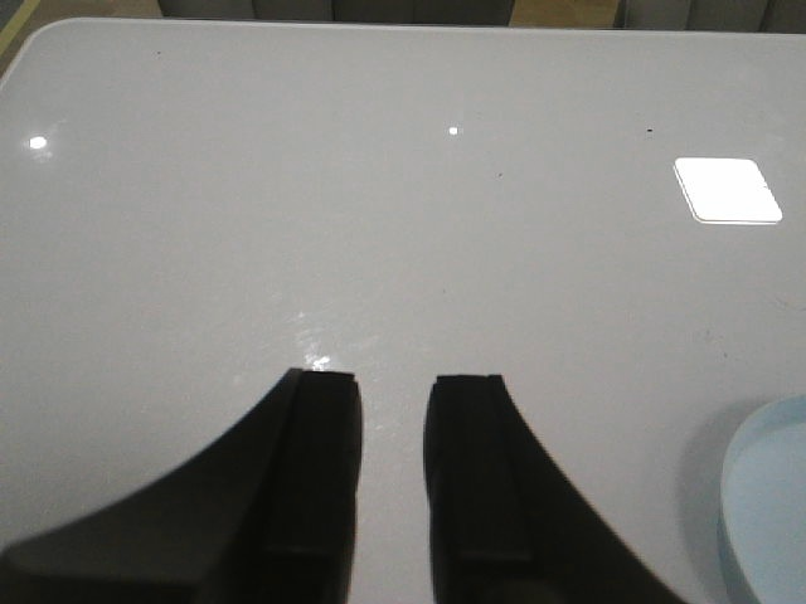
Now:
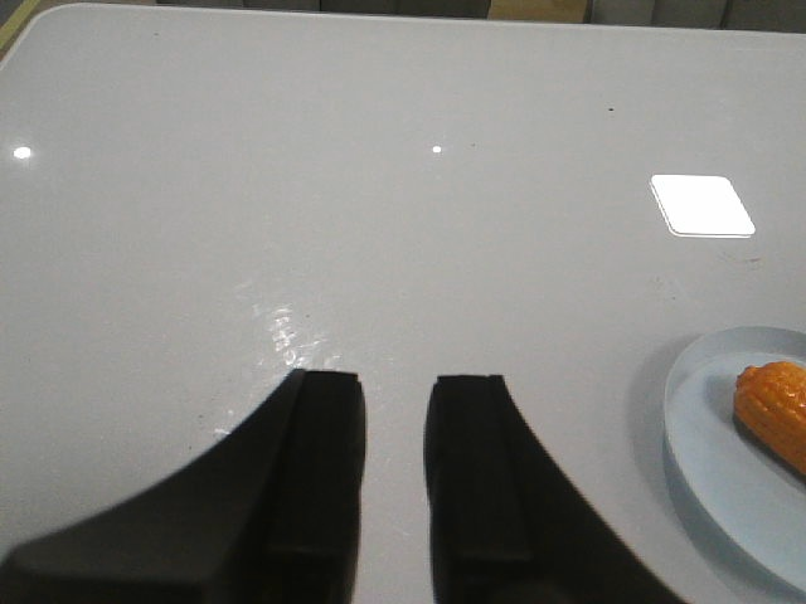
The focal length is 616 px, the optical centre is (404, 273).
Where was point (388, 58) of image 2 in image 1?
[404, 72]
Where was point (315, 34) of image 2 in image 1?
[326, 46]
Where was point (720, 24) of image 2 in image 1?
[761, 26]
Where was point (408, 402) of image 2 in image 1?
hidden
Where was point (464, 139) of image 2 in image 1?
[484, 164]
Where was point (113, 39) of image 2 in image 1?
[115, 54]
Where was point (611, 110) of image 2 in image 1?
[644, 129]
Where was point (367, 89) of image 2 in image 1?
[381, 109]
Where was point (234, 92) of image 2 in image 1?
[240, 113]
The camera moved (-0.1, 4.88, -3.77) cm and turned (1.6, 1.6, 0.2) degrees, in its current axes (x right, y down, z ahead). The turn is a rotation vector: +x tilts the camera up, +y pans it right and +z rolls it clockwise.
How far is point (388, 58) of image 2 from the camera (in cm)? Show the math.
Match in image 1: (404, 72)
Lens distortion: small
With the camera's turn undone = (404, 72) rotated by (-1.6, -1.6, -0.2) degrees = (386, 91)
Disparity in y = 91 - 58 = 33 px
Pixels from centre = 91 - 273 = -182 px
Depth = (focal length · move down - pixels from centre · move ahead) / disparity = (616 · 4.88 - (-182) · (-3.77)) / 33 = (3006.08 - 686.14) / 33 = 2319.94 / 33 = 70.3 cm
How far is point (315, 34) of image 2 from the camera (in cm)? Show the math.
Match in image 1: (326, 46)
Lens distortion: small
With the camera's turn undone = (326, 46) rotated by (-1.6, -1.6, -0.2) degrees = (309, 65)
Disparity in y = 65 - 34 = 31 px
Pixels from centre = 65 - 273 = -208 px
Depth = (focal length · move down - pixels from centre · move ahead) / disparity = (616 · 4.88 - (-208) · (-3.77)) / 31 = (3006.08 - 784.16) / 31 = 2221.92 / 31 = 71.7 cm
